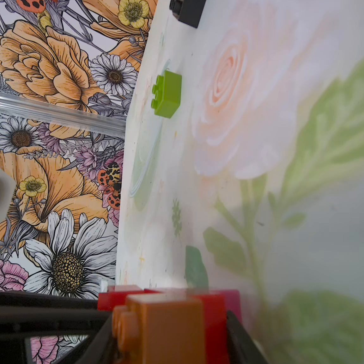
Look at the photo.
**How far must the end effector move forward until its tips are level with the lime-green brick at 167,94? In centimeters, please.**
18

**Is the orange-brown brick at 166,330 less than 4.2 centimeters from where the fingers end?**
Yes.

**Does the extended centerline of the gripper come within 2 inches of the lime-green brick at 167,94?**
No.

